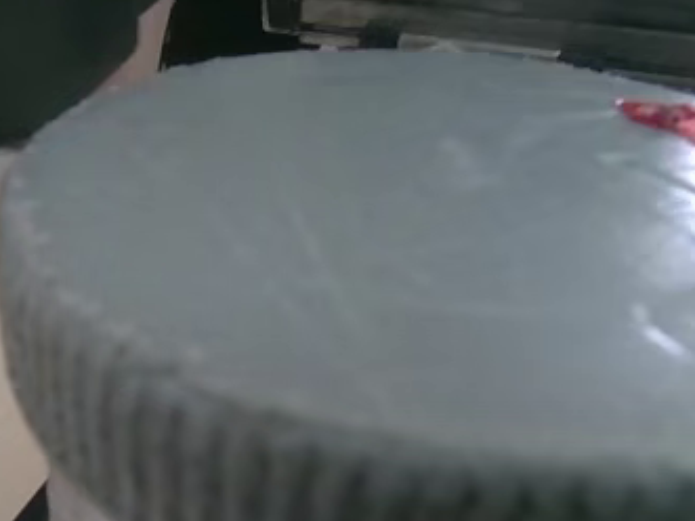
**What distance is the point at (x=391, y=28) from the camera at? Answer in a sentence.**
In this image, the depth of the point at (x=391, y=28) is roughly 0.097 m.

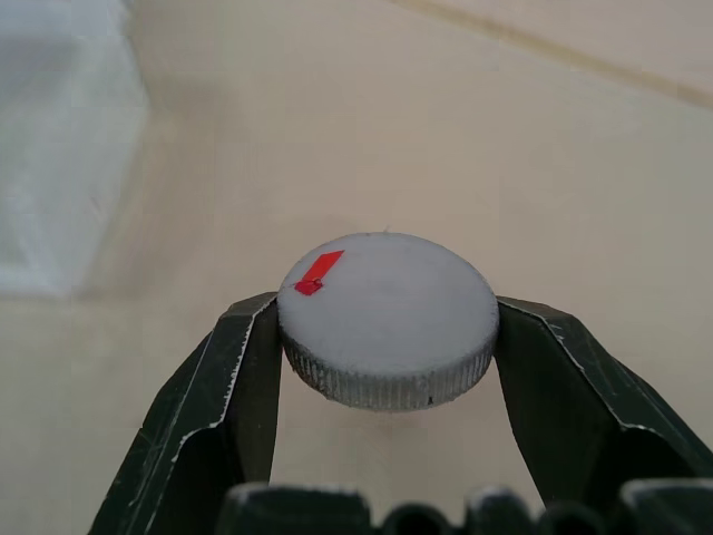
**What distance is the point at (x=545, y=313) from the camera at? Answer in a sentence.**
In this image, the depth of the point at (x=545, y=313) is roughly 0.079 m.

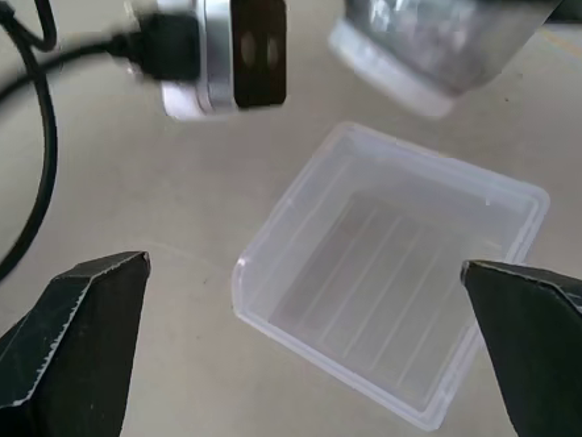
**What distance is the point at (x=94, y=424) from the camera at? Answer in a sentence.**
In this image, the depth of the point at (x=94, y=424) is roughly 0.072 m.

